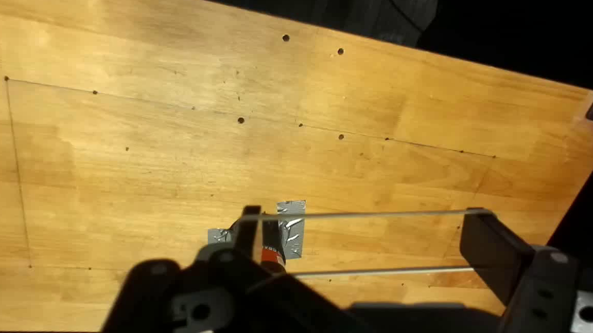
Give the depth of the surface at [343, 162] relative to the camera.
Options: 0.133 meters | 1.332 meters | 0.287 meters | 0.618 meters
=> 0.618 meters
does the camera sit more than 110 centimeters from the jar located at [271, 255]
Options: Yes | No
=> No
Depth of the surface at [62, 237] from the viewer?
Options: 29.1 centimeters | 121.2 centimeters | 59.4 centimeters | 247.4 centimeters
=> 59.4 centimeters
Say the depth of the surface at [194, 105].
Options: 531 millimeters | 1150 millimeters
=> 531 millimeters
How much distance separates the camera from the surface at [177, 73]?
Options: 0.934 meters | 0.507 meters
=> 0.507 meters
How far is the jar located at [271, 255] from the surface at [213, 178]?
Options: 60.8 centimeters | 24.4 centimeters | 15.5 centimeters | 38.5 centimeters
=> 15.5 centimeters
